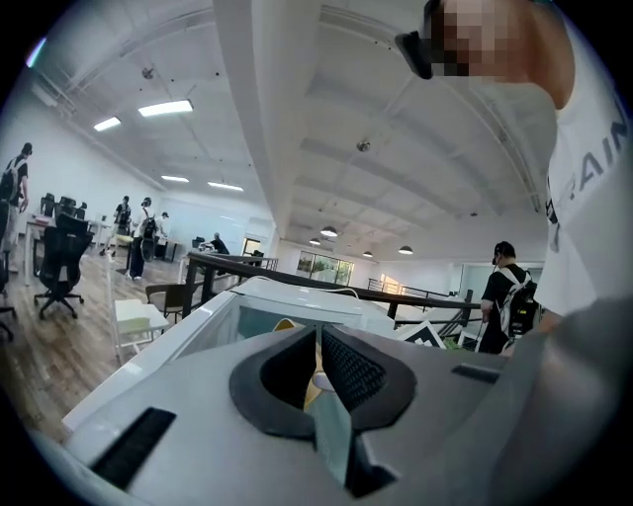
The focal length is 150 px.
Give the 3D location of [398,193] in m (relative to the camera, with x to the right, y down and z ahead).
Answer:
(2.401, -1.758, 4.001)

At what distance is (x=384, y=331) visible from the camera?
1.212ft

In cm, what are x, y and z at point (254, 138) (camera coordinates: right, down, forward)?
(-60.9, -109.1, 117.5)

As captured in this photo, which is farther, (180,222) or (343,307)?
(180,222)

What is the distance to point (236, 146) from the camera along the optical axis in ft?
10.562

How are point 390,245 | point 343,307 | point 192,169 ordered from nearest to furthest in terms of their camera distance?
point 343,307 < point 192,169 < point 390,245

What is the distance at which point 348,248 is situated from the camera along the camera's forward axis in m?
6.689

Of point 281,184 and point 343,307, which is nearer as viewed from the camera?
point 343,307

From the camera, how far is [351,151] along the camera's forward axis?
2.946m

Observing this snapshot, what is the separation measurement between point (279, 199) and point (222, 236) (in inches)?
112.19

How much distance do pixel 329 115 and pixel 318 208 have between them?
390.0 cm

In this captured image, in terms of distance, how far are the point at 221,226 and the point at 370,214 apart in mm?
5548

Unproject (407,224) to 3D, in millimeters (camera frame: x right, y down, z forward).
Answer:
(3767, -1127, 5657)

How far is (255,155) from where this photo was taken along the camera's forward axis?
4.754 ft

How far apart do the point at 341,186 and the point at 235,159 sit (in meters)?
3.430

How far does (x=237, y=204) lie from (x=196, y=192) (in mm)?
1892

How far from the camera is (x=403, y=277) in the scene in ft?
20.011

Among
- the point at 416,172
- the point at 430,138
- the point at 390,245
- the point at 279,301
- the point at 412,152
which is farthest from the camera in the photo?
the point at 390,245

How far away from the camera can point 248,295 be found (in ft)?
1.136

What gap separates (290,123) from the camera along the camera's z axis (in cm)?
165.8

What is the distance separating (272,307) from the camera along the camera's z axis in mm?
351

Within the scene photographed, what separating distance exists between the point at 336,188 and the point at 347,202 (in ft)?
2.377

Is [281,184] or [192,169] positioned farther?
[192,169]
